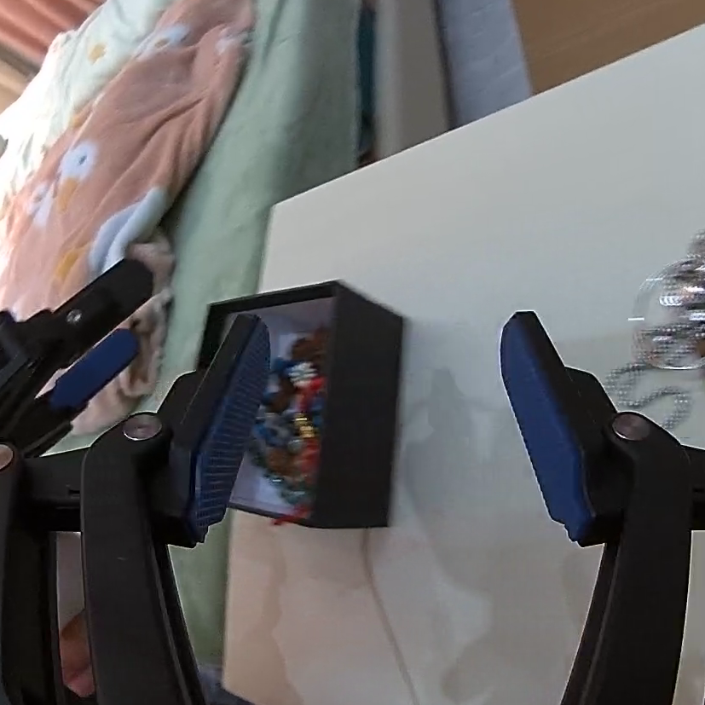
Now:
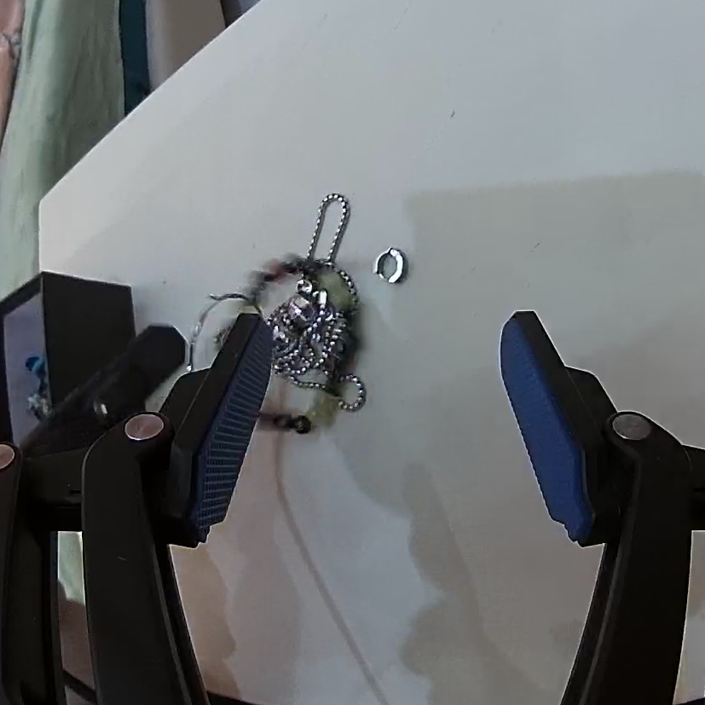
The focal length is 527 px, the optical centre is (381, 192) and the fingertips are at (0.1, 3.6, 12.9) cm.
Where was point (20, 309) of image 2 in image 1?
[266, 310]
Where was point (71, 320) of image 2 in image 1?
[354, 337]
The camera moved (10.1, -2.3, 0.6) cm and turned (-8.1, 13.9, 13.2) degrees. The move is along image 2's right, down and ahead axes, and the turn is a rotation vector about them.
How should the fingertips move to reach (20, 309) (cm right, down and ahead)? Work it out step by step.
Match in image 1: (266, 310)
Lens distortion: too large to triangulate
Depth: about 26.3 cm
Right of the camera: about -22.2 cm
Down from the camera: about 7.2 cm
From the fingertips = (right, down, depth) - fingertips = (-22.2, 7.2, 26.3) - (0.1, 3.6, 12.9) = (-22.3, 3.6, 13.4) cm
Between the fingers? no
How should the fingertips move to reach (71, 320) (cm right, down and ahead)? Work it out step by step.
Match in image 1: (354, 337)
Lens distortion: too large to triangulate
Depth: about 23.0 cm
Right of the camera: about -15.9 cm
Down from the camera: about 6.5 cm
From the fingertips = (right, down, depth) - fingertips = (-15.9, 6.5, 23.0) - (0.1, 3.6, 12.9) = (-16.0, 2.9, 10.1) cm
Between the fingers? no
